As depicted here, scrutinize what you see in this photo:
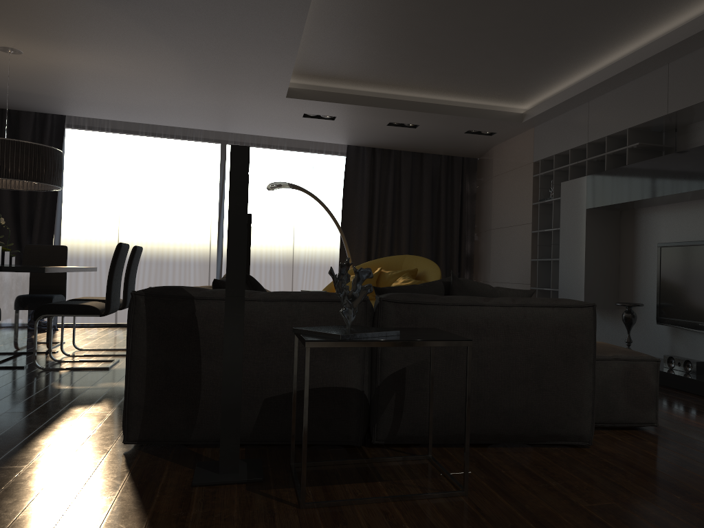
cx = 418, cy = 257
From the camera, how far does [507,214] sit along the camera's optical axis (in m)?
7.57

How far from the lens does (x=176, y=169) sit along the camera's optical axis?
7.83m

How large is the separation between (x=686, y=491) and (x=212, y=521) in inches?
67.4

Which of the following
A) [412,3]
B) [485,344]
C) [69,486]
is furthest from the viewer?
[412,3]

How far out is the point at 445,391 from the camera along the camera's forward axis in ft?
8.89

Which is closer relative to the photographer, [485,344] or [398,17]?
[485,344]

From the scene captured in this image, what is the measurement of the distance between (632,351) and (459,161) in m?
5.94

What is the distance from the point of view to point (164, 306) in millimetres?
2629

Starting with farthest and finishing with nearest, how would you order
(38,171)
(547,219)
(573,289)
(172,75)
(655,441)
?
(547,219)
(573,289)
(172,75)
(38,171)
(655,441)

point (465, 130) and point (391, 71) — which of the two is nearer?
point (391, 71)

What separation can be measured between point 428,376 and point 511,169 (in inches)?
203

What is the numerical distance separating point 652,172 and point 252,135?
5.44 meters

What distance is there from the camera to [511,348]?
9.06ft

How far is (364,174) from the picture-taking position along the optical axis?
8.41 metres

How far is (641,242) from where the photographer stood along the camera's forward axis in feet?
18.4

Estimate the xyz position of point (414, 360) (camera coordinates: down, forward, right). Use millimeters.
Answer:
(460, 2711, -17)

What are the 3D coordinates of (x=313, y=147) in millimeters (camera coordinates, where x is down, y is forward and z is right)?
(-1555, 8508, -1471)

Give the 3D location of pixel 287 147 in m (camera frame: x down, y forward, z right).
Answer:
(-1.54, 8.41, -1.82)

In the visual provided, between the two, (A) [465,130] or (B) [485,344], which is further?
(A) [465,130]

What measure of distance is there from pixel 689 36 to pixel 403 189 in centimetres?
490

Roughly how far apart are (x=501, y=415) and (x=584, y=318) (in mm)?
597

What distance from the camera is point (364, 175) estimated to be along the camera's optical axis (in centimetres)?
841

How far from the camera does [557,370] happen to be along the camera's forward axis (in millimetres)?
2786
